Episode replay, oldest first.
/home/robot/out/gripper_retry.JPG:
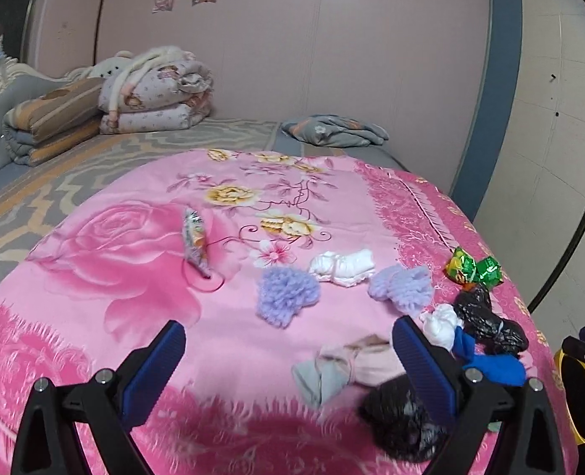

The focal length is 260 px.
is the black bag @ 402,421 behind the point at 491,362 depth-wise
no
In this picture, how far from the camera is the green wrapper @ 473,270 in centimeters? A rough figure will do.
Roughly 34 cm from the viewpoint.
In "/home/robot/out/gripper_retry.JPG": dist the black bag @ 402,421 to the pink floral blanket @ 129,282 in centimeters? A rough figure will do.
About 30 cm.
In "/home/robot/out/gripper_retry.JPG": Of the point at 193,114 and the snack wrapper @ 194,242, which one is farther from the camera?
Looks like the point at 193,114.
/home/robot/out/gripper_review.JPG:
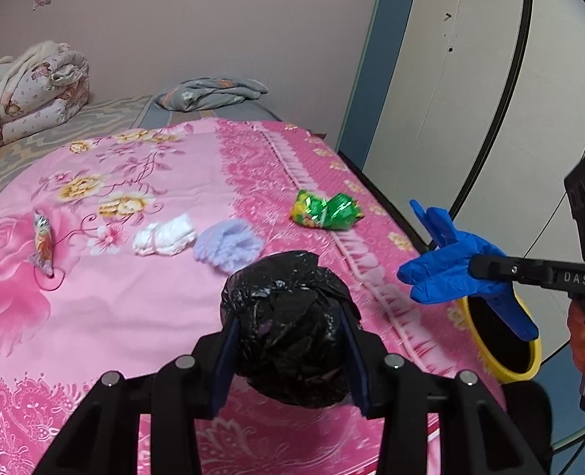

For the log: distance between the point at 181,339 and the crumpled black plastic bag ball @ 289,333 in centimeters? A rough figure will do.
I get 17 cm.
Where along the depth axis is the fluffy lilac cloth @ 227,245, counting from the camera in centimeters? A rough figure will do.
Approximately 27 cm.
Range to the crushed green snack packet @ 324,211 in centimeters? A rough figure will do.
Roughly 38 cm from the viewpoint.
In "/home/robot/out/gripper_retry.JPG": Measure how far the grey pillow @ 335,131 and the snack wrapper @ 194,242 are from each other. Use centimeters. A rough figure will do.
Looks like 100 cm.
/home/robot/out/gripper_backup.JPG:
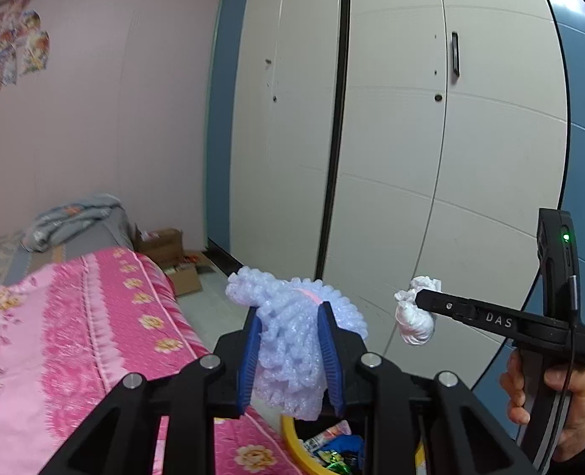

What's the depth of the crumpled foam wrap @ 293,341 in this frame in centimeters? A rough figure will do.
Roughly 11 cm.
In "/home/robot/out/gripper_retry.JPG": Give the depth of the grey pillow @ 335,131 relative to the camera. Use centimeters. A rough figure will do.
Estimated at 111 cm.
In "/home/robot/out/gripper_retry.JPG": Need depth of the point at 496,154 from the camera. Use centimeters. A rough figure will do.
It's 114 cm away.
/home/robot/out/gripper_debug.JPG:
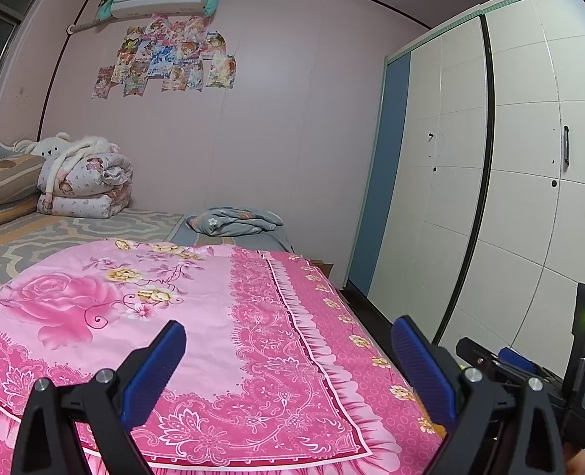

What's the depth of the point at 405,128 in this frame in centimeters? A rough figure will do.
Its depth is about 152 cm.
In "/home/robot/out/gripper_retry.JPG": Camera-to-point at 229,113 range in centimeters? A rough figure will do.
The depth is 160 cm.
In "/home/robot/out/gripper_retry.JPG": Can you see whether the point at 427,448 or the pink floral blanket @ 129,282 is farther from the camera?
The pink floral blanket @ 129,282 is deeper.
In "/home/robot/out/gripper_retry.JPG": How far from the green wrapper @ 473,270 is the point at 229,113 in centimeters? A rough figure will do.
Straight line: 171 cm.
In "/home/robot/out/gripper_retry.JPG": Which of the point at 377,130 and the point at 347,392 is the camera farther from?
The point at 377,130 lies farther out.
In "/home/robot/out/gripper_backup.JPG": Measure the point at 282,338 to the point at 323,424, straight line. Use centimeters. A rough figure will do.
They're about 56 cm apart.
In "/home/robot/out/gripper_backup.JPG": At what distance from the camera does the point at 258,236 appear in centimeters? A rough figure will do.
Estimated at 135 cm.
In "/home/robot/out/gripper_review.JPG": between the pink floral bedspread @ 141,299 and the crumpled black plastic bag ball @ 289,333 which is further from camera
The pink floral bedspread, by depth.
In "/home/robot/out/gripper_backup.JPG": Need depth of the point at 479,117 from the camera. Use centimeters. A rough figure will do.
49 cm, roughly.
